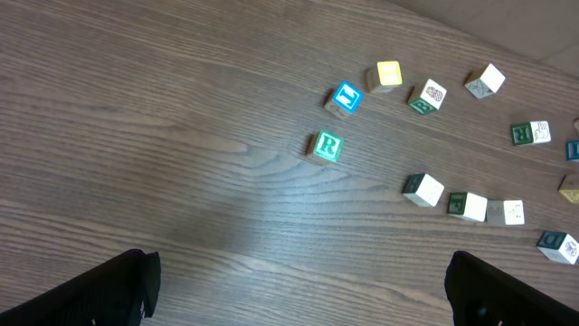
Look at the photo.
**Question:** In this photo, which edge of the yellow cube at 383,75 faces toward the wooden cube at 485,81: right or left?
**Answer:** right

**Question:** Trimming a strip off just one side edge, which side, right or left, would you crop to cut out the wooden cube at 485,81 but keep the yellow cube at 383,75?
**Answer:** right

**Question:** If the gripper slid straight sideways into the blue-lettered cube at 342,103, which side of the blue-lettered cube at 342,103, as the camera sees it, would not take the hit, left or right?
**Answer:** right

